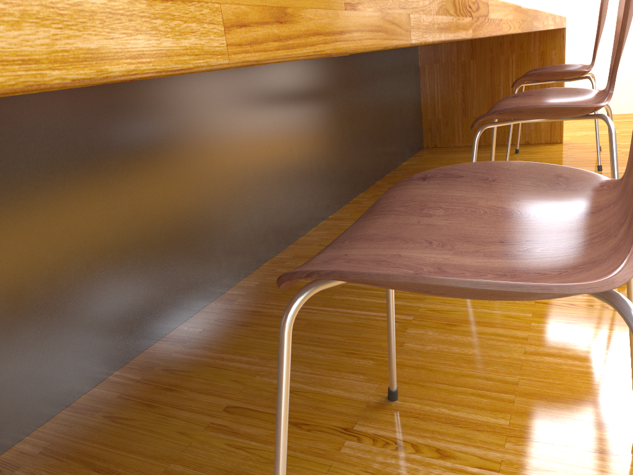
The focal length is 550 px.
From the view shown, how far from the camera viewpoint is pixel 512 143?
2914 mm

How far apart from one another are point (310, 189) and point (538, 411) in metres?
1.17

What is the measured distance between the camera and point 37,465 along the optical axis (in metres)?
0.86

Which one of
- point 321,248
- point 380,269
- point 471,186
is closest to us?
point 380,269

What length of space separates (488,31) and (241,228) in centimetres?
93

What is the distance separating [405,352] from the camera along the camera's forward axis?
106 centimetres

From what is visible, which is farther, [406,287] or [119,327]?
[119,327]

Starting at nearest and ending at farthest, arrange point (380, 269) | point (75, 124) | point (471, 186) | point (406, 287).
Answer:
point (406, 287) < point (380, 269) < point (471, 186) < point (75, 124)

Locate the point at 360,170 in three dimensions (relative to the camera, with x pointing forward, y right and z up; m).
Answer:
(2.27, 0.18, 0.28)

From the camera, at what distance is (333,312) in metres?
1.26

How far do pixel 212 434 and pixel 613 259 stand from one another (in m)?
0.69

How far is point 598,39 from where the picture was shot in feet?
6.97

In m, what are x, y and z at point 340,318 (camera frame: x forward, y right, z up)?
(1.23, 0.05, -0.18)

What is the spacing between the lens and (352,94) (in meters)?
2.16

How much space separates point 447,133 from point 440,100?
0.18 m

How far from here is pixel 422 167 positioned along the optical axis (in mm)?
2632

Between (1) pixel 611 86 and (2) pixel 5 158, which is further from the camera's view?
(1) pixel 611 86

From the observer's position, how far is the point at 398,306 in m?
1.25

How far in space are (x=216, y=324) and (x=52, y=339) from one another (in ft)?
1.24

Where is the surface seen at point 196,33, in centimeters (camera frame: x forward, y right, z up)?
(19, -4, 7)

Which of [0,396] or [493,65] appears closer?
[0,396]

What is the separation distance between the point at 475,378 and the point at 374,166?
1576mm

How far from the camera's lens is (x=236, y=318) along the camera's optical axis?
1290mm
